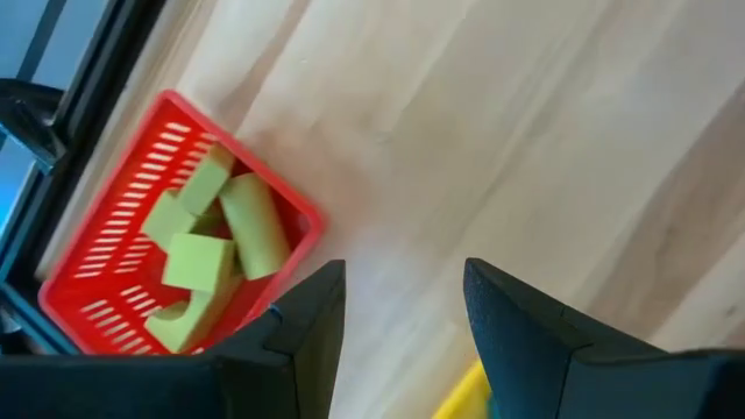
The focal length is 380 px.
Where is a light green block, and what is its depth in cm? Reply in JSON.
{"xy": [252, 217], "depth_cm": 22.4}
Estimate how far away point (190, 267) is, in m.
0.207
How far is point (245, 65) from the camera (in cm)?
24.4
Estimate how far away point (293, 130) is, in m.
0.238
